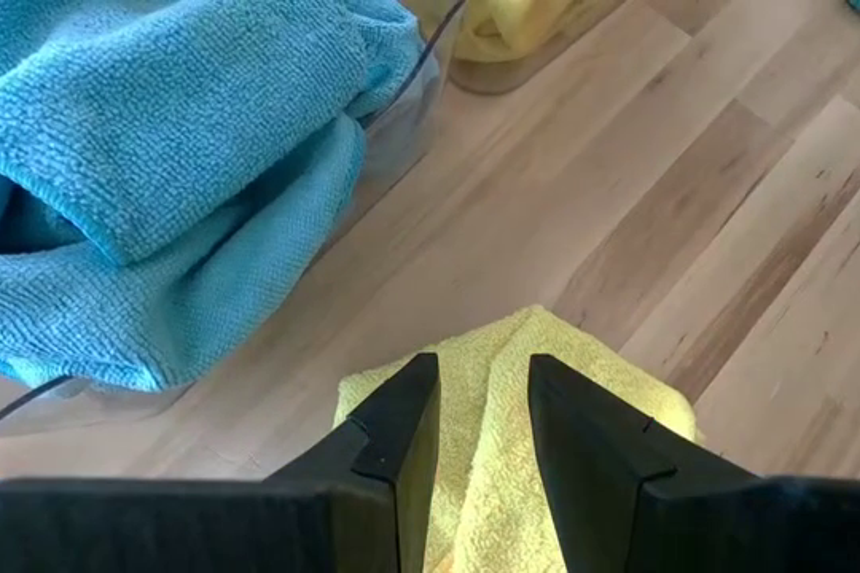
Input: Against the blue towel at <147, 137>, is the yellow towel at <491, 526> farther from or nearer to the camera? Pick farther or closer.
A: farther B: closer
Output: A: farther
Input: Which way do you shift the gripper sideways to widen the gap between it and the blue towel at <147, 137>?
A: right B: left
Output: A: right
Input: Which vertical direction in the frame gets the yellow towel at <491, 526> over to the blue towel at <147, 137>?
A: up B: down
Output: A: up
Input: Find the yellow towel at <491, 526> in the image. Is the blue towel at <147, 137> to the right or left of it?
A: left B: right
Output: A: left
